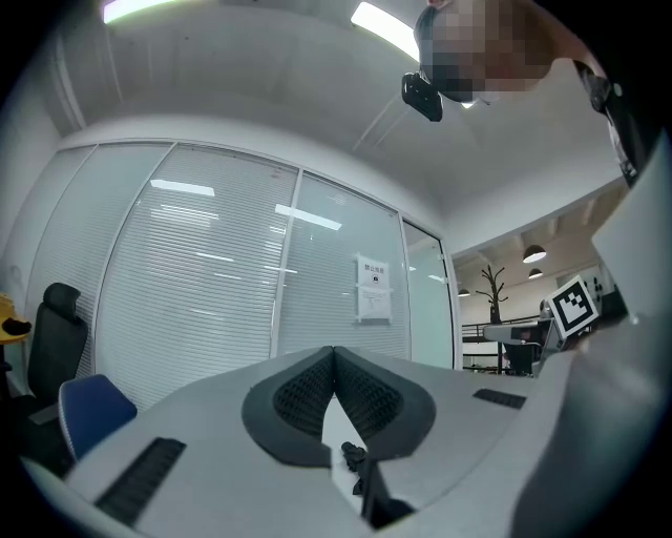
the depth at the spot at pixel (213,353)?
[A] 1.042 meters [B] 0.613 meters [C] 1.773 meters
B
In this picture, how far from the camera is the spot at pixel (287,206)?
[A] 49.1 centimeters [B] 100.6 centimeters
B
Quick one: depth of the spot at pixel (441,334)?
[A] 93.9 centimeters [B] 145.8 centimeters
B
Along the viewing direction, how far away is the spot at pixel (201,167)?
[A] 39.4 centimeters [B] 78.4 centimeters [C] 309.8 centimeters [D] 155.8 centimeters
B
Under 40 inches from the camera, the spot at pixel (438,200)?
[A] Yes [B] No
B
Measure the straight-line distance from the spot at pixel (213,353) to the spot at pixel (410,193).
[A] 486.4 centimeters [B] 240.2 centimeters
B
